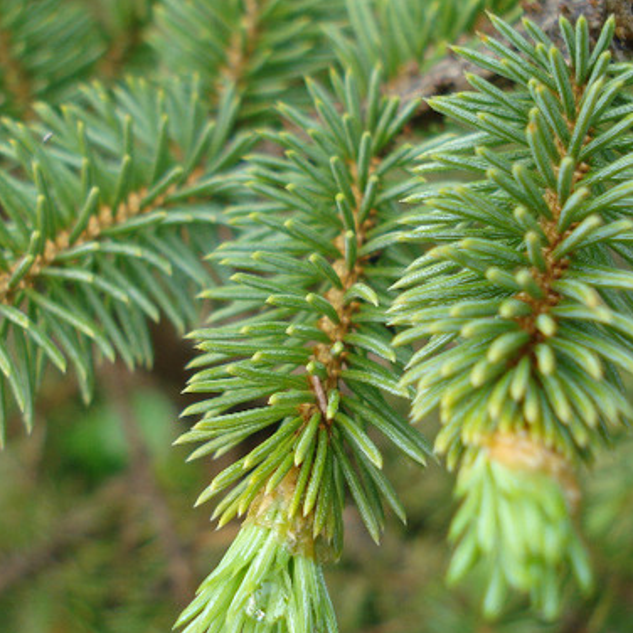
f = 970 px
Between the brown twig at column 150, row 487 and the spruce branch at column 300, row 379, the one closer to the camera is the spruce branch.
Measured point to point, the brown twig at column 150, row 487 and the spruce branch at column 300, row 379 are four inches apart.
